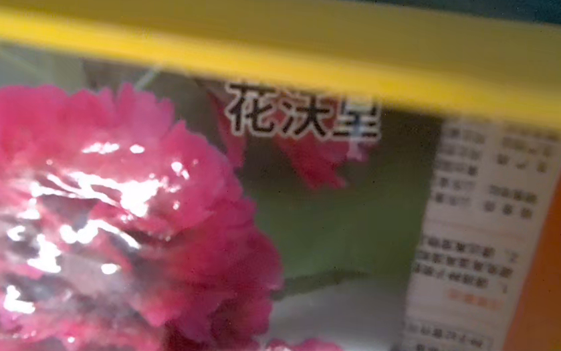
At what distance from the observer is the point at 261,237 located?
0.299 feet

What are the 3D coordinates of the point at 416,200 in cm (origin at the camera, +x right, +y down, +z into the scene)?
(2.5, 0.4, 8.6)

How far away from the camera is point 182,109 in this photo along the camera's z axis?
83 millimetres

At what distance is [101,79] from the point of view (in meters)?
0.083

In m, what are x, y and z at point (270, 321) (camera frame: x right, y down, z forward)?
(-0.002, 0.028, 0.097)

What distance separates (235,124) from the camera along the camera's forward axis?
0.083m

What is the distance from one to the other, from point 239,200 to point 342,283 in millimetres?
26

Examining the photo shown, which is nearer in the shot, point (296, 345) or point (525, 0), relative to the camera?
point (525, 0)

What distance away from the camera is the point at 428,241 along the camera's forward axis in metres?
0.088

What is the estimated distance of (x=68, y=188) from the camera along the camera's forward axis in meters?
0.091

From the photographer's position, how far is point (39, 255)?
9.8cm

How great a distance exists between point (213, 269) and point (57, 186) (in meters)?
0.036

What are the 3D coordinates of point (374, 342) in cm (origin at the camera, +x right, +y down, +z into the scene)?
(1.9, 3.2, 9.6)

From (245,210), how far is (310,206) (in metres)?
0.013

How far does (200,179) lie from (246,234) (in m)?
0.014

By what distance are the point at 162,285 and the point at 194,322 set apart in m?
0.010

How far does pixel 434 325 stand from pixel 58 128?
0.084 metres

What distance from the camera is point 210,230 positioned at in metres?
0.091

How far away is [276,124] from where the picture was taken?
0.083 m
